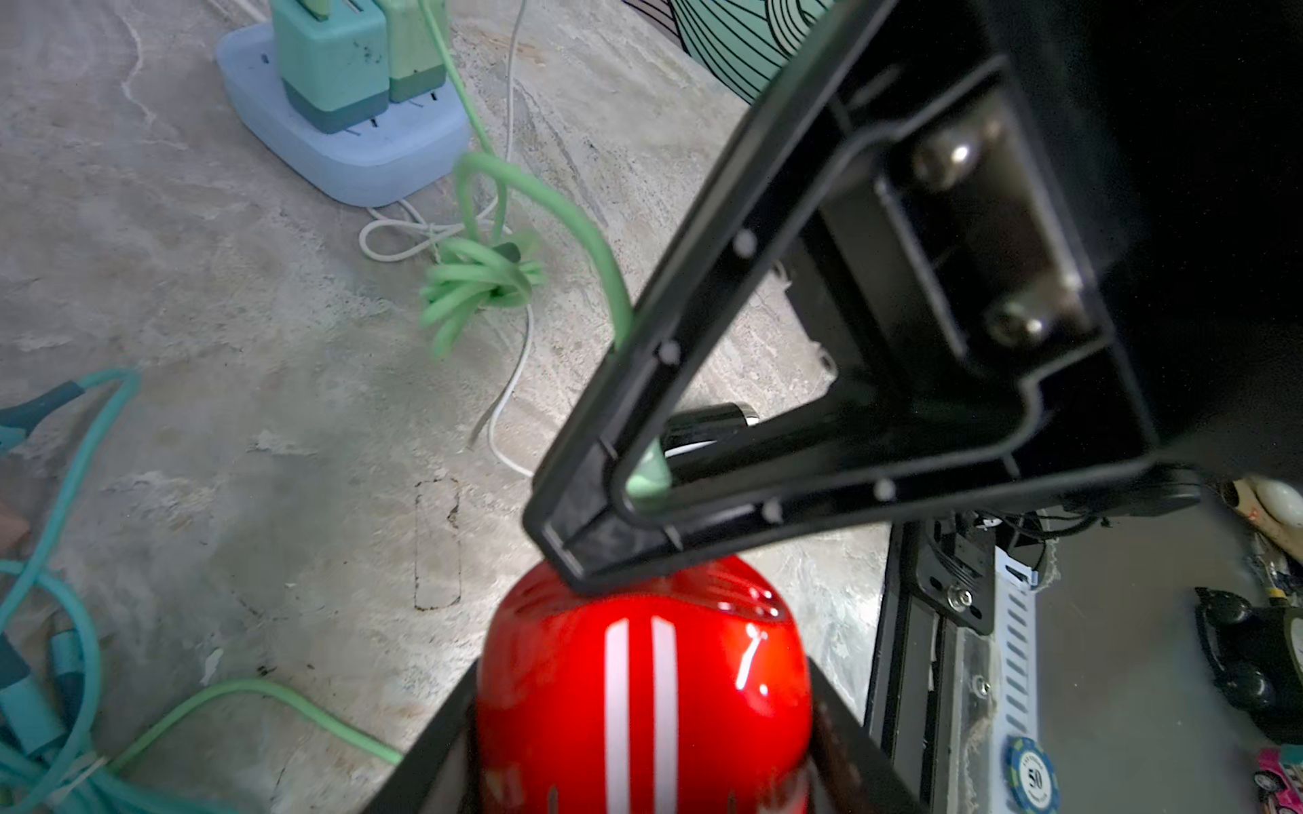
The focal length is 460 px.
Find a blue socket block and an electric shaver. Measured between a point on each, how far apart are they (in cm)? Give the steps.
Blue socket block: at (338, 161), depth ≈ 22.5 cm
Electric shaver: at (642, 690), depth ≈ 6.6 cm
Gap across the image ≈ 21.6 cm
Depth gap = 22.5 − 6.6 = 15.9 cm
Straight-line distance = √(gap across the image² + depth gap²) = √(21.6² + 15.9²) = 26.8 cm
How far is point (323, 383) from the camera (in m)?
0.209
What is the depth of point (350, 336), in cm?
22.1
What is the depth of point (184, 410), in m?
0.187
